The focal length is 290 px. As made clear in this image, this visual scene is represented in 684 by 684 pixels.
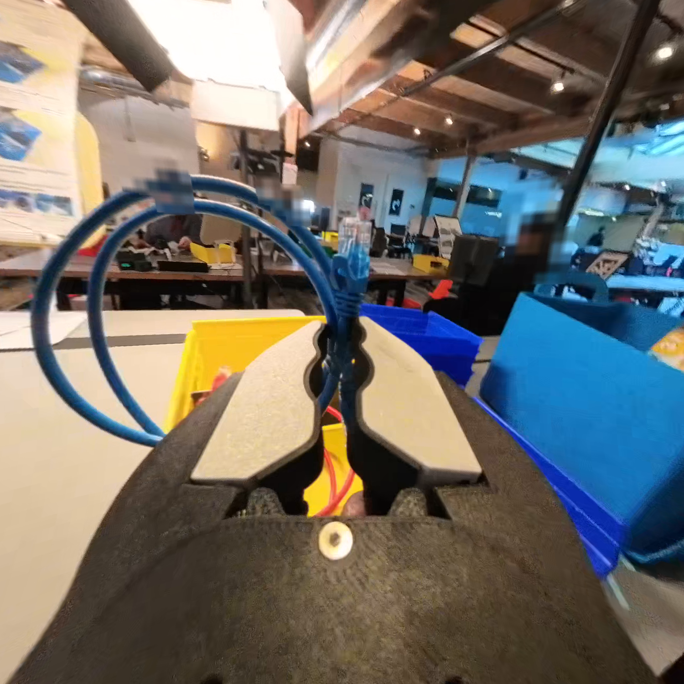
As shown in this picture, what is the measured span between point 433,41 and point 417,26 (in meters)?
0.514

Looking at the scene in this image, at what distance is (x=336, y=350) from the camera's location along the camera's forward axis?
0.435 ft

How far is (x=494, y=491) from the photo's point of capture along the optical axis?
6.1 centimetres

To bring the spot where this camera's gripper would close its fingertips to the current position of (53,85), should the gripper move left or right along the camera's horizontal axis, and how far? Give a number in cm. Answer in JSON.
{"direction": "left", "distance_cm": 47.9}

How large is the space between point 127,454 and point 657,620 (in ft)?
2.029

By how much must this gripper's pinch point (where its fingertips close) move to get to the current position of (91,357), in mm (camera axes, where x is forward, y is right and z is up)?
(320, -405, -34)

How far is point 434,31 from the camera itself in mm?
2508

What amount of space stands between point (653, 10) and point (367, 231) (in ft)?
4.603

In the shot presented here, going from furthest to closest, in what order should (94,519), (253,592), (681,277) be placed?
1. (681,277)
2. (94,519)
3. (253,592)

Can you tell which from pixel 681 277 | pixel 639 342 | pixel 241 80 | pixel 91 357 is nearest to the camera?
pixel 91 357

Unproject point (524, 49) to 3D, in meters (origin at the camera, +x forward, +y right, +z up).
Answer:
(3.766, 2.391, 3.841)

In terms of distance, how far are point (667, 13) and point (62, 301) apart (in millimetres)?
6131

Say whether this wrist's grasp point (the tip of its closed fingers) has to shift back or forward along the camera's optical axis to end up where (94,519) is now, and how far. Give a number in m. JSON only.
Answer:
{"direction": "forward", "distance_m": 0.099}

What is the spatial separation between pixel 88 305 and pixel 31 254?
2269mm

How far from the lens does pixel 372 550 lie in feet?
0.159

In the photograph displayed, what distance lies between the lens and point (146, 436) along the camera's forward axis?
13.7 cm

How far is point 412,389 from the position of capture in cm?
8.8

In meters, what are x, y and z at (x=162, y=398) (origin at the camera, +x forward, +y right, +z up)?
(0.394, -0.246, -0.078)

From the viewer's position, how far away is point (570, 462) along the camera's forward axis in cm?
45.2

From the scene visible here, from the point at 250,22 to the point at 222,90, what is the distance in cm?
18.4

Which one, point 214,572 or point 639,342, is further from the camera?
point 639,342

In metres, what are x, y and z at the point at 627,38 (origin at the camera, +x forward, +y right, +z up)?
(0.839, 0.835, 0.887)

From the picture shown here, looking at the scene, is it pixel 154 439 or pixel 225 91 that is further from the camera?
pixel 225 91

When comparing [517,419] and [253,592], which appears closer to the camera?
[253,592]

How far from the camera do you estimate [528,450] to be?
0.423 metres

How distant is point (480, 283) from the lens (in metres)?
1.785

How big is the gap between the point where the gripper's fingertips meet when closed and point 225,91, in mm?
688
